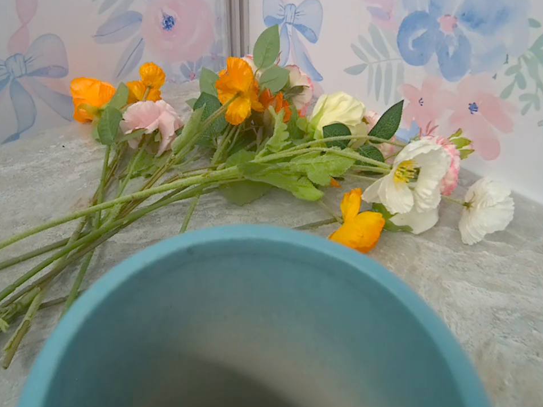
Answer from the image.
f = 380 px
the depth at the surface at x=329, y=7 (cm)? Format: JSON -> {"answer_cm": 59.1}
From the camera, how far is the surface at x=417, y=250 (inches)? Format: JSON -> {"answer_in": 15.2}
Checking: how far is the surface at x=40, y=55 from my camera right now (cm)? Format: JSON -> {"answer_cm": 54.6}
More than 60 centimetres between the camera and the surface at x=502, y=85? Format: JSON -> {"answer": false}
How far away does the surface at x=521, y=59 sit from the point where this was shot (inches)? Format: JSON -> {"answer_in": 17.2}
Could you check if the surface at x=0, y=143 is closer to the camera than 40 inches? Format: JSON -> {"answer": true}
